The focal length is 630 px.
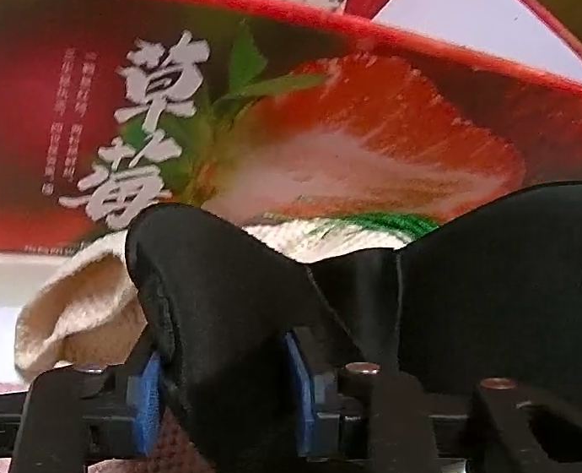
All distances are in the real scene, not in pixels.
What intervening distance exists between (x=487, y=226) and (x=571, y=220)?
0.097ft

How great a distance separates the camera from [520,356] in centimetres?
19.4

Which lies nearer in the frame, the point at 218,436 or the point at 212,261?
the point at 218,436

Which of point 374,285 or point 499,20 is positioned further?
point 499,20

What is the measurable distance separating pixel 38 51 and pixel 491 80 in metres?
0.173

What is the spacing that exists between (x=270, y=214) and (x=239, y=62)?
3.05 inches

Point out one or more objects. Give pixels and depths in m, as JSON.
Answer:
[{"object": "beige knitted cloth", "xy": [75, 321], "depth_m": 0.192}, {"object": "red strawberry box", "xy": [320, 93], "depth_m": 0.225}, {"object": "black padded eye mask", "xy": [488, 296], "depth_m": 0.203}]

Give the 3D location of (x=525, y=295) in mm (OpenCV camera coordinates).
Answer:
(78, 20, 199)

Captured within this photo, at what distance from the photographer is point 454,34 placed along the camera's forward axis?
402 millimetres

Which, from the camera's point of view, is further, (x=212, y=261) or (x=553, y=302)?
(x=553, y=302)

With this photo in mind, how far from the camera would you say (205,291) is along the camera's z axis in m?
0.145

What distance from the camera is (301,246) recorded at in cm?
25.5

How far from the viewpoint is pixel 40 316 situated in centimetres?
19.9

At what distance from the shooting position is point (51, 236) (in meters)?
0.244

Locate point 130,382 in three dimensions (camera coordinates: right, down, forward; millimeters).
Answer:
(-27, 25, 105)

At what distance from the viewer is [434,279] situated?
0.212 metres

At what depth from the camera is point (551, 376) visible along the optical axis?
0.620ft

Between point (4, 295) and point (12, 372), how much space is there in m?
0.036
